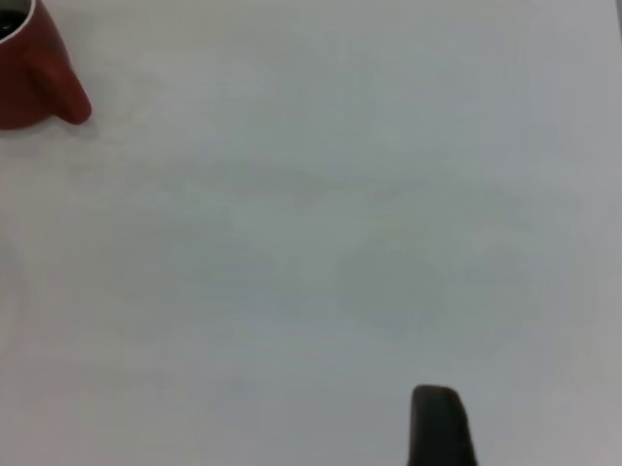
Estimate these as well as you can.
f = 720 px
1. Could you check if pixel (587, 143) is closer to the camera than 40 cm? Answer yes or no.
No
2. Could you check if pixel (208, 316) is closer to the camera than 80 cm? Answer yes or no.
Yes
3. Could you check if pixel (523, 162) is closer to the camera than 30 cm? Answer yes or no.
No
4. Could you check if pixel (562, 263) is closer to the camera than 29 cm? Answer yes or no.
No
5. Could you check if pixel (230, 152) is closer to the camera than 40 cm? Answer yes or no.
No
6. Could you check if pixel (529, 34) is closer to the camera than 90 cm? Answer yes or no.
Yes
7. How far away from the viewer does pixel (583, 460) sit? I need it in cm.
47.6 cm
8. I'm wondering how far pixel (583, 460) is from pixel (529, 34). I need it in cm.
37.1 cm
